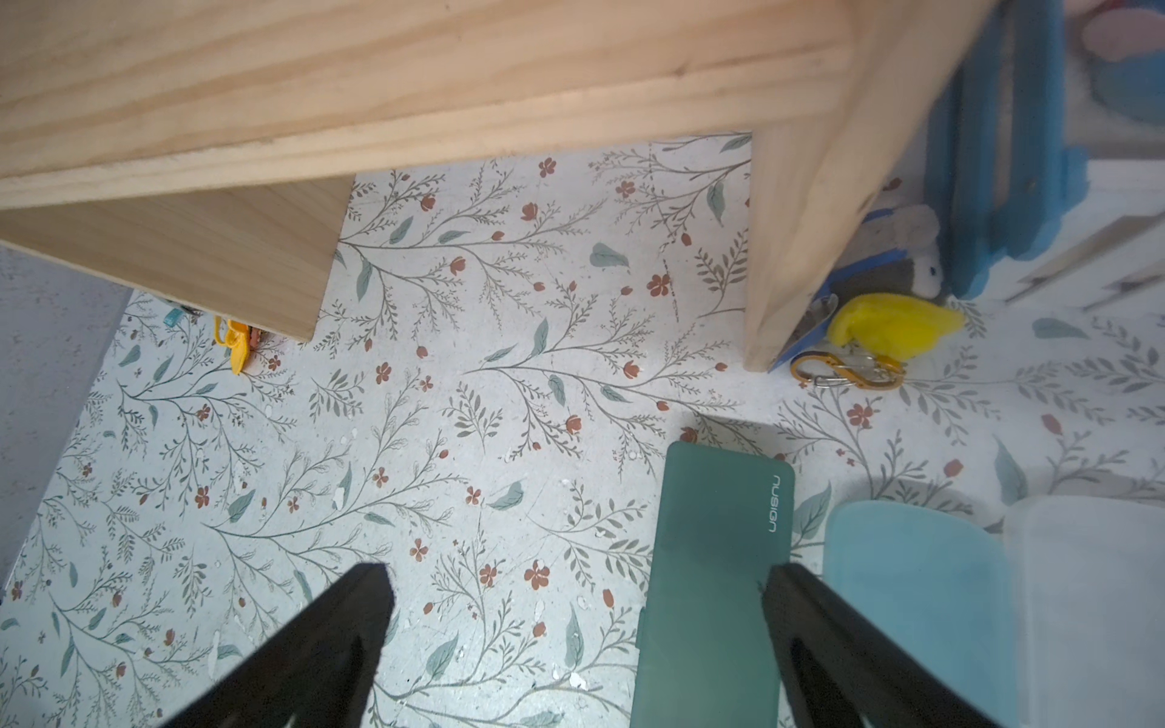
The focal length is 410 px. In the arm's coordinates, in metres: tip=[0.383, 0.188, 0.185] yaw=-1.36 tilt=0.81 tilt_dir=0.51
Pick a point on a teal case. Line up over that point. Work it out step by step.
Teal case: at (705, 680)
Where the gripper would land: (654, 536)
Offset right in the picture ≈ 0.022 m
Offset up in the picture ≈ -0.062 m
Picture right, in the arm's axes = (cos(yaw), sin(yaw)) = (cos(-1.36), sin(-1.36)) = (0.209, -0.978)
Picture up, in the arm's axes = (-sin(yaw), cos(yaw)) = (0.978, 0.209)
Move = offset right × picture right + offset up × picture up = 0.022 × (0.209, -0.978) + (-0.062) × (0.978, 0.209) = (-0.056, -0.034) m
New position = tip + move = (0.383, 0.188) + (-0.056, -0.034) = (0.327, 0.154) m
Distance to move = √((-0.056)² + (-0.034)²) = 0.066 m
Lined up to begin with (within 0.02 m)? 0.066 ≥ 0.02, so no
